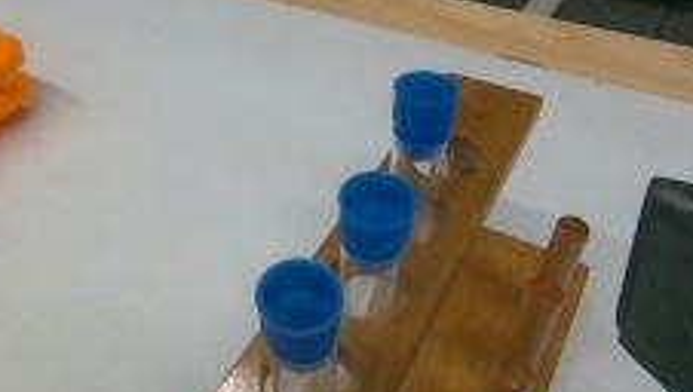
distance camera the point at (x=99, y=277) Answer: 28.1 cm
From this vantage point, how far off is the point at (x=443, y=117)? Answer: 17.2 cm
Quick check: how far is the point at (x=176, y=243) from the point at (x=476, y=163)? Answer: 14.7 cm
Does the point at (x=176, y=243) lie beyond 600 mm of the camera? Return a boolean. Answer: false
